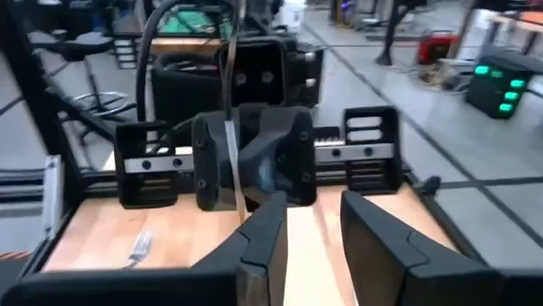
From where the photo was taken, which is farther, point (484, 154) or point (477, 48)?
point (477, 48)

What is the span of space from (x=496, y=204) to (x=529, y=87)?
2.042 meters

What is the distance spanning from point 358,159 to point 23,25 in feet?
1.753

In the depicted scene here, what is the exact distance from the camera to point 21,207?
61.8 centimetres

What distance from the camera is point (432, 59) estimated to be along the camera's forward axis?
15.149 ft

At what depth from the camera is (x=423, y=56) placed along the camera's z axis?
4.619 metres

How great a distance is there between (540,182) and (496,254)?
104.3 centimetres

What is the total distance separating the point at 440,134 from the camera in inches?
112.70

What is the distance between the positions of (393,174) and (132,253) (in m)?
0.487

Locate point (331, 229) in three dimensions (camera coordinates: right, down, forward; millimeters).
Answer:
(115, 148, 589)

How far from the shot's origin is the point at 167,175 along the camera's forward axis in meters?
0.206

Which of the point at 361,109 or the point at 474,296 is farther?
the point at 361,109

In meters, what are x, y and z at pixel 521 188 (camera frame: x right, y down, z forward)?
(1.826, 0.261, 2.178)

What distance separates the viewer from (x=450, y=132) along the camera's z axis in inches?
114.31

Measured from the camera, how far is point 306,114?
18.1 cm

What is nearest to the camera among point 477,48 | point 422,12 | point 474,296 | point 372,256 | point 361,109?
point 474,296

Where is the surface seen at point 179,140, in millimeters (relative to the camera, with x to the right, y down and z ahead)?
(-67, -9, 227)

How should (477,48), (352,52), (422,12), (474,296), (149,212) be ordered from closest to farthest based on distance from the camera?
1. (474,296)
2. (149,212)
3. (477,48)
4. (352,52)
5. (422,12)

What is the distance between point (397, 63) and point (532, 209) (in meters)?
3.325

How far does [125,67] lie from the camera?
6.214 ft

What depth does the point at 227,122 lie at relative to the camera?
0.588 ft

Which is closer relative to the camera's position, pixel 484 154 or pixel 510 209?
pixel 510 209

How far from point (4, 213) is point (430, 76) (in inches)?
179.04
